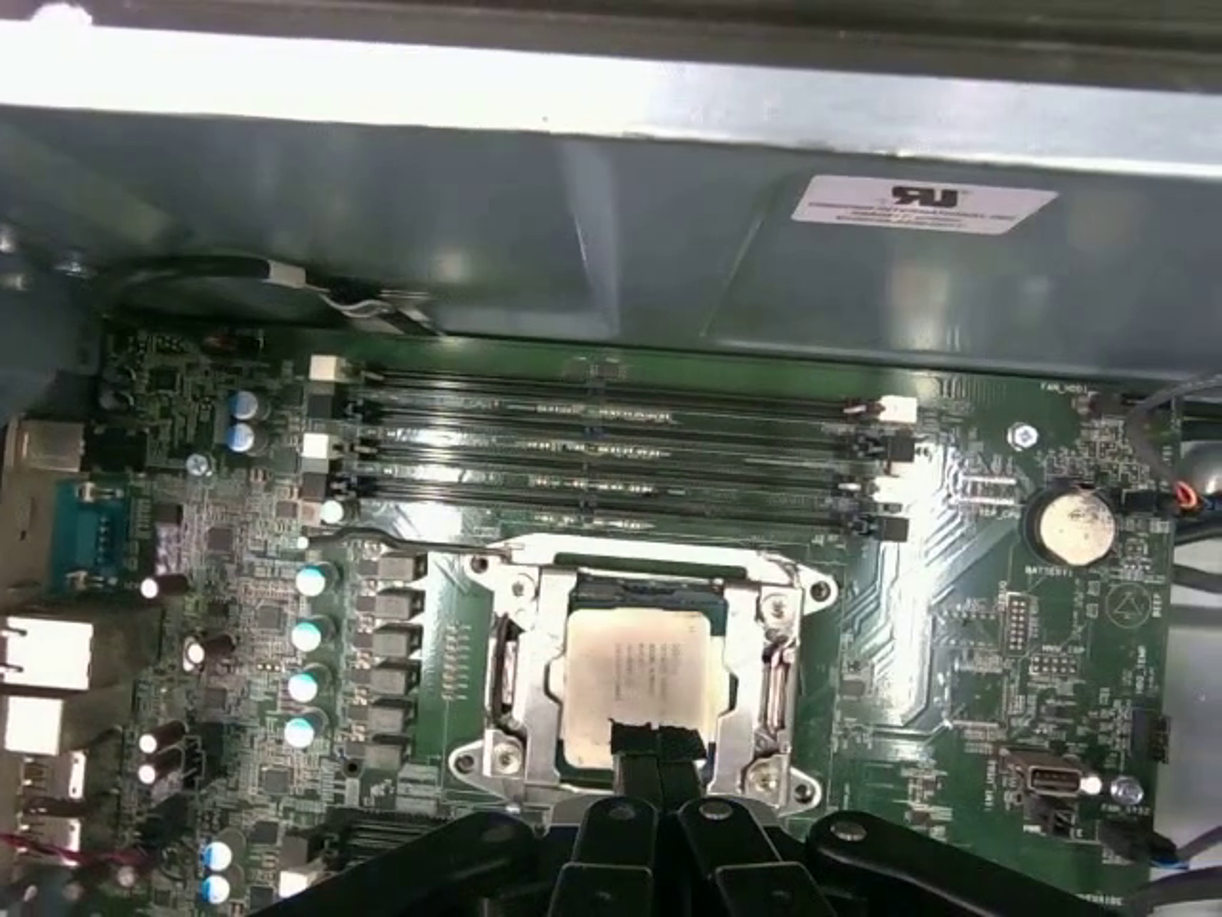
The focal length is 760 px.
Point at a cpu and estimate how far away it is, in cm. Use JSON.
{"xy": [640, 669], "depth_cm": 20.2}
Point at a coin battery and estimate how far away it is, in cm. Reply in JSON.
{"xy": [1072, 522], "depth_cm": 20.2}
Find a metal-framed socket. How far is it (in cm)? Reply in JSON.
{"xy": [506, 673], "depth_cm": 20.6}
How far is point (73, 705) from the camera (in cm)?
19.1
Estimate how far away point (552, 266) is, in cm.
14.5
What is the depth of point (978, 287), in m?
0.135
